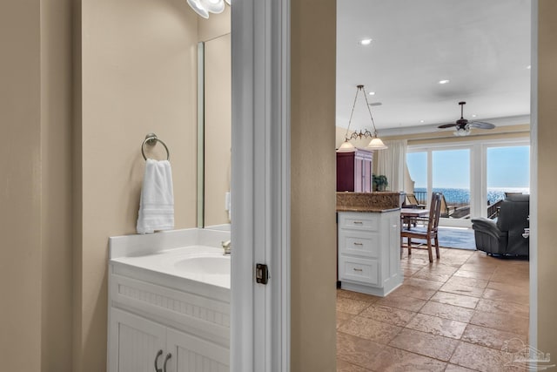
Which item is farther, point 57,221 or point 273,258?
point 57,221

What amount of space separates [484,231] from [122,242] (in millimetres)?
5495

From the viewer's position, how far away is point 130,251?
1842mm

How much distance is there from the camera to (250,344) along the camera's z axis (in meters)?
1.04

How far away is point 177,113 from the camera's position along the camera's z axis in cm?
208

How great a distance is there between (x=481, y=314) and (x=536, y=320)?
1734 millimetres

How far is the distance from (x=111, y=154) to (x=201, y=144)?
0.59m

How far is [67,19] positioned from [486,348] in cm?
321

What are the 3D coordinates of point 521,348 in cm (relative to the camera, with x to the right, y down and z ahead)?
(166, 111, 228)

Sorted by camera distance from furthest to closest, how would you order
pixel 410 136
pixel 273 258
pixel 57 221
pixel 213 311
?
1. pixel 410 136
2. pixel 57 221
3. pixel 213 311
4. pixel 273 258

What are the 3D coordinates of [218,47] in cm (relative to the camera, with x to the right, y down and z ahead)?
(-39, -90, 217)

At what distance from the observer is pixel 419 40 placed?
3711mm

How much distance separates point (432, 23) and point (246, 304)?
343 centimetres

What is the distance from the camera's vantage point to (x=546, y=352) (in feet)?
4.48

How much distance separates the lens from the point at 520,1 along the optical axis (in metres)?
2.90

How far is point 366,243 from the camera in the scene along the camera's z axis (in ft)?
11.3

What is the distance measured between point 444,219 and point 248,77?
9.22m

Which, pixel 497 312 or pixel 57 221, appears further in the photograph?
pixel 497 312

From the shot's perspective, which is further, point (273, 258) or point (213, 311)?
point (213, 311)

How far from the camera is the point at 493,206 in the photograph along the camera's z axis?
803cm

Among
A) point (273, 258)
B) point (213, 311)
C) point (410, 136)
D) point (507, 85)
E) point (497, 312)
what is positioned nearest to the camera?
point (273, 258)

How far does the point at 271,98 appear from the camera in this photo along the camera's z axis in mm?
1011

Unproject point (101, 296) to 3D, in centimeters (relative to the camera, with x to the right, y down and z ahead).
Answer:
(-92, 57, 173)
